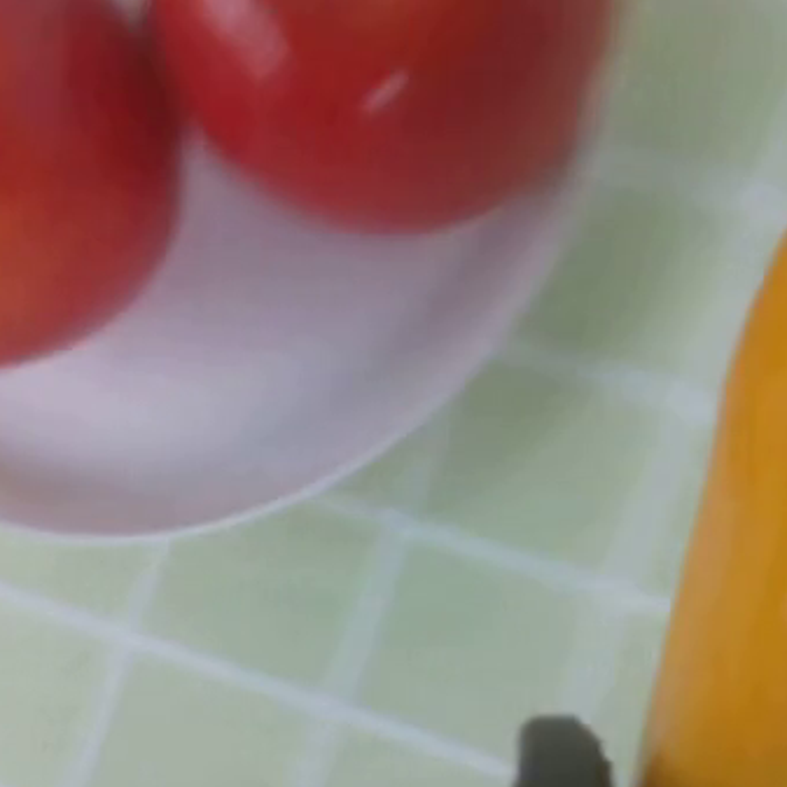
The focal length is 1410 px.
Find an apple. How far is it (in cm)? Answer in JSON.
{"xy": [395, 103], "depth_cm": 23.8}
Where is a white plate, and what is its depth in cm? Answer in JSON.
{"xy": [286, 349], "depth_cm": 31.8}
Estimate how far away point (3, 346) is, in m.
0.263
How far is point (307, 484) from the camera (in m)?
0.307
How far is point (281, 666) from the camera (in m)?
0.314
